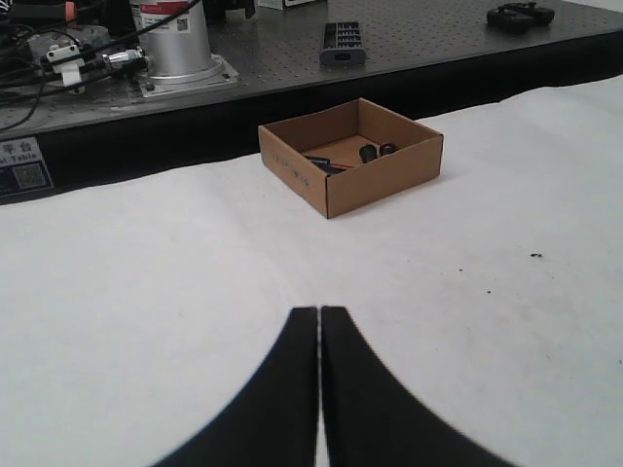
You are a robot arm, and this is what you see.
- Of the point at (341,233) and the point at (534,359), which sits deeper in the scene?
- The point at (341,233).
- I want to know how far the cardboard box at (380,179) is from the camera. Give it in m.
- 0.488 meters.
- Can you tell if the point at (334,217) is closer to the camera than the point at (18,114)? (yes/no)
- Yes.
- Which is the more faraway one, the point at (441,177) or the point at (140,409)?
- The point at (441,177).
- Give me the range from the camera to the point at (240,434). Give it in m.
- 0.067 meters.
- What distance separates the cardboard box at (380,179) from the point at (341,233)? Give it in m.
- 0.075 meters.
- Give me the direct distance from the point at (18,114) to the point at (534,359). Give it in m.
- 0.630 meters.
